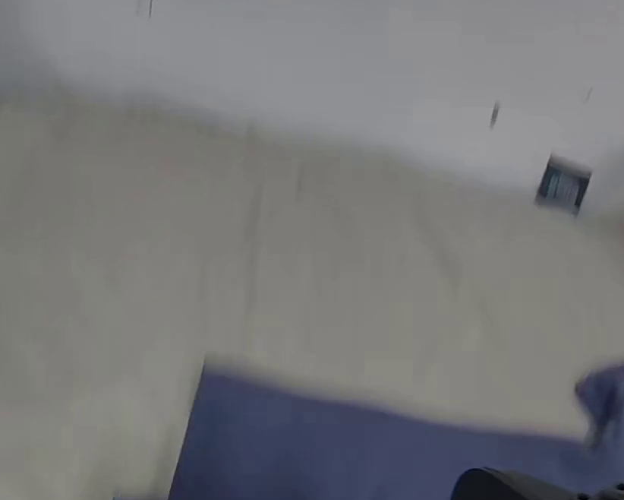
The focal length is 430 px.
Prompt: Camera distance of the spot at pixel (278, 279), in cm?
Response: About 50.6 cm.

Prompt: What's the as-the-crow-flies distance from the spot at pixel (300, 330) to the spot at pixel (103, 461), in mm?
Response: About 235 mm.

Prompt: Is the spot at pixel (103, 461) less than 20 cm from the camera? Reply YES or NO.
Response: NO.

